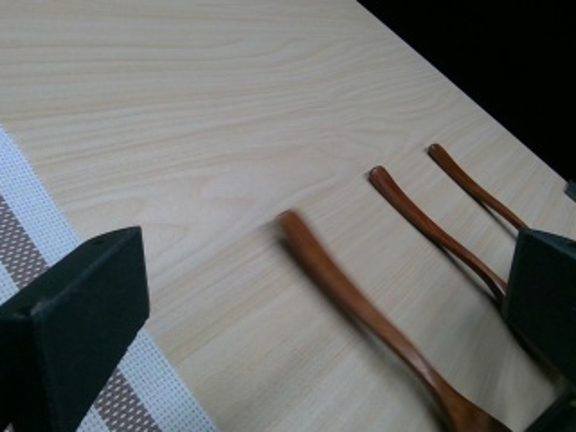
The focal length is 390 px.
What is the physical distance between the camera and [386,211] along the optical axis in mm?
254

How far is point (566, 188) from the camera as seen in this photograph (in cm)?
43.4

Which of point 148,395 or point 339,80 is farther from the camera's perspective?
point 339,80

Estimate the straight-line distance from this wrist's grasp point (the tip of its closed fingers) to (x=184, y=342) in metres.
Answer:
0.070

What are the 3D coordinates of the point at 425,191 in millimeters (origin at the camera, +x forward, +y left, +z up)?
(293, -104, 18)

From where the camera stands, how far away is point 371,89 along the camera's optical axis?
1.223 feet

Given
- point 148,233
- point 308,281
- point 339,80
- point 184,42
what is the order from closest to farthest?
1. point 148,233
2. point 308,281
3. point 184,42
4. point 339,80

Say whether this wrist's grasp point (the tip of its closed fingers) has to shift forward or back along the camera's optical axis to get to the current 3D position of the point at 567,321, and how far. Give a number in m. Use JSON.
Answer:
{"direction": "back", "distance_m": 0.039}

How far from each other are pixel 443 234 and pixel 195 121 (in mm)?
170

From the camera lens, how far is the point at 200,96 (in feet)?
0.805

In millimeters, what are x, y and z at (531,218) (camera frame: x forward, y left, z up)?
(348, -220, -2)

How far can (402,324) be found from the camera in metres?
0.197

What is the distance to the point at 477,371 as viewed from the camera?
0.199m

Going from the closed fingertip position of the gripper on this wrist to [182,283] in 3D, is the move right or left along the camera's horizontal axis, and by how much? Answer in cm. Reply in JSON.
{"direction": "left", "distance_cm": 5.3}

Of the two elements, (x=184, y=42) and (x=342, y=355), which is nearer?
(x=342, y=355)

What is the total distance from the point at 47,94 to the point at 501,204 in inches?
12.60

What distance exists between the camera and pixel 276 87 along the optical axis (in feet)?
0.965

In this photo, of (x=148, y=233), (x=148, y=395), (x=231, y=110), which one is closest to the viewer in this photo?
(x=148, y=395)

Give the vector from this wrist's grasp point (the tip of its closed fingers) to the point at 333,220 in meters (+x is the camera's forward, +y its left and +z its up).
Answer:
(0.112, -0.016, 0.005)

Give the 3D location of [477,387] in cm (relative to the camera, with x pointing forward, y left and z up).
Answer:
(19.2, -9.4, -8.5)

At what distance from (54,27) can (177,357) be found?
0.205 metres

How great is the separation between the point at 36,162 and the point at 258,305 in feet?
0.366

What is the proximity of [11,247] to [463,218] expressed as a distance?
277 mm

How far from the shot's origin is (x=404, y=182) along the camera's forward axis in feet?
0.941

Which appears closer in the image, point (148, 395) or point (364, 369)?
point (148, 395)

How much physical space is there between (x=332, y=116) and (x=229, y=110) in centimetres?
9.1

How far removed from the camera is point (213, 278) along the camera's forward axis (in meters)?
0.167
